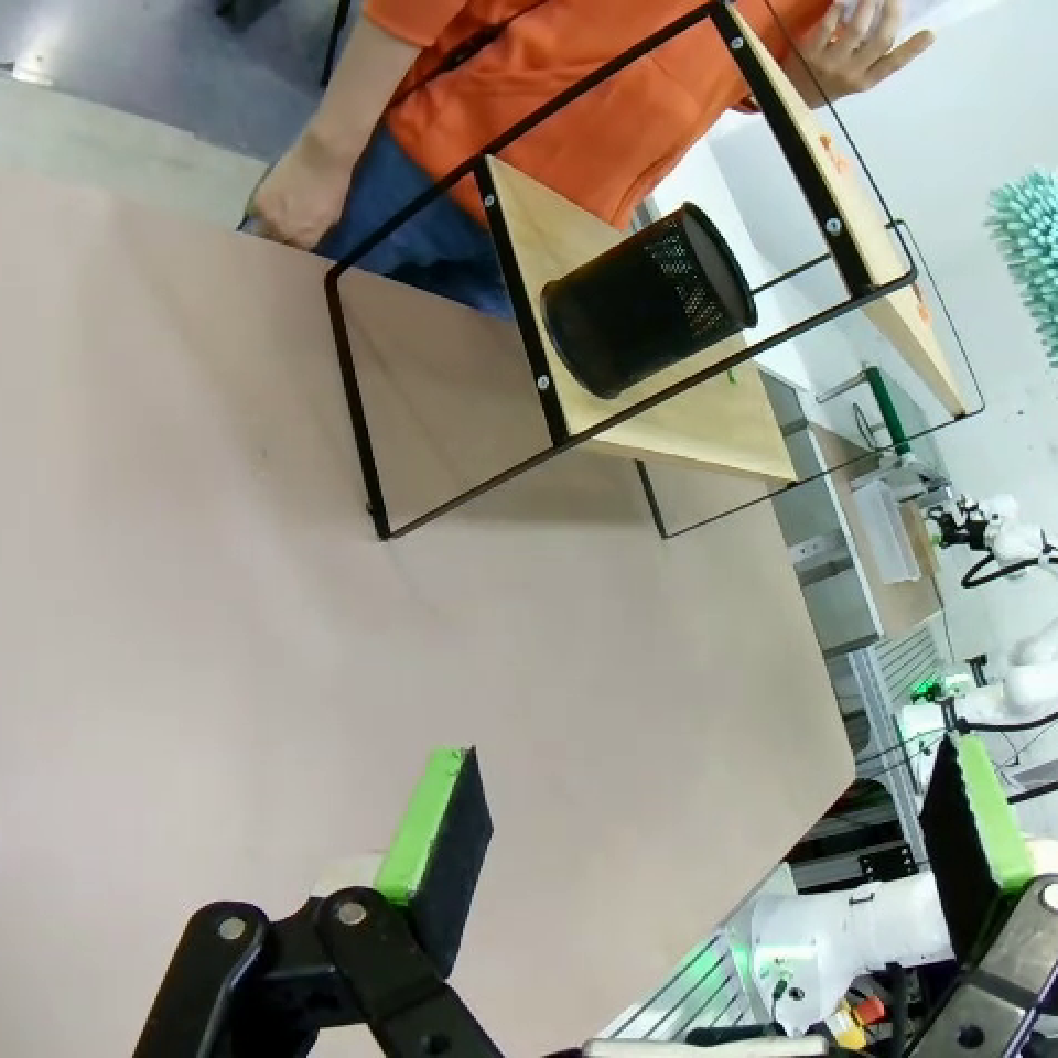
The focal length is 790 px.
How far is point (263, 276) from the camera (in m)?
0.53
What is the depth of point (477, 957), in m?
0.47
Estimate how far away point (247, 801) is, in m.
0.38
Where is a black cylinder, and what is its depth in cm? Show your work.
Location: (662, 296)
Edges: (556, 348), (732, 257)
Span in the image = √((732 − 556)² + (348 − 257)²) = 198 px
Actual span ≈ 10.8 cm
Depth = focal length × actual span ÷ span in the image = 790 × 10.8 ÷ 198 = 43.1 cm
